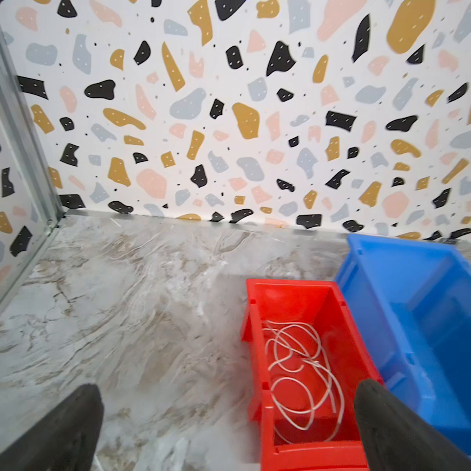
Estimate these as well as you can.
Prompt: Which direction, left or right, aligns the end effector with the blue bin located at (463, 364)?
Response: Right.

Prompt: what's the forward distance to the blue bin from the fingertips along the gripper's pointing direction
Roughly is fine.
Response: 165mm.

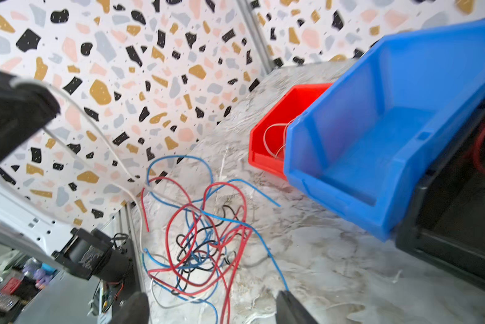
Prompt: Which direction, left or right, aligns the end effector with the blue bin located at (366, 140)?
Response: Right.

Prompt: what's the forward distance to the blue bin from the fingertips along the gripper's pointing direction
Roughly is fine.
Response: 283mm.

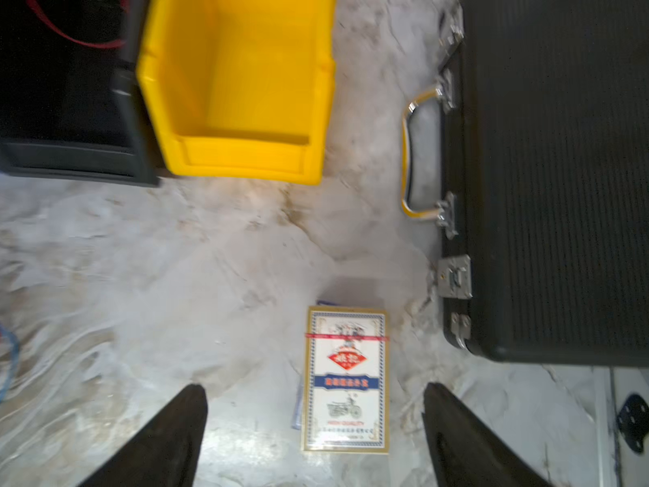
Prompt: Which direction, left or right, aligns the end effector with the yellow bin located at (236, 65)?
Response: Left.

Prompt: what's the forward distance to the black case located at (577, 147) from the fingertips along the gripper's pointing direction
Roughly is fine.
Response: 141mm.

